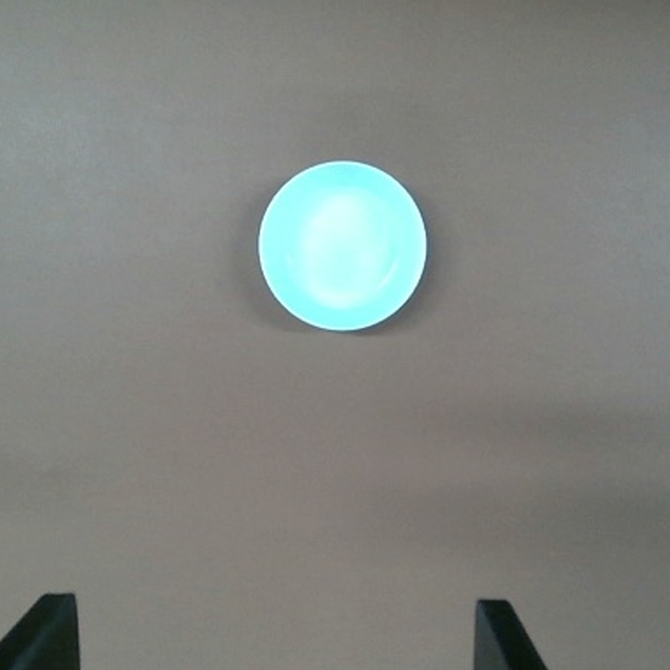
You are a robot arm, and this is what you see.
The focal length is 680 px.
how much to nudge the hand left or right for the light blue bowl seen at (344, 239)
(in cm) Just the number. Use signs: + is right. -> 2.8
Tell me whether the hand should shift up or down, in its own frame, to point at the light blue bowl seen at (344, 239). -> up
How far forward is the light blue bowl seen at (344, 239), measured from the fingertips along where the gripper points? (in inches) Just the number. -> 14.7
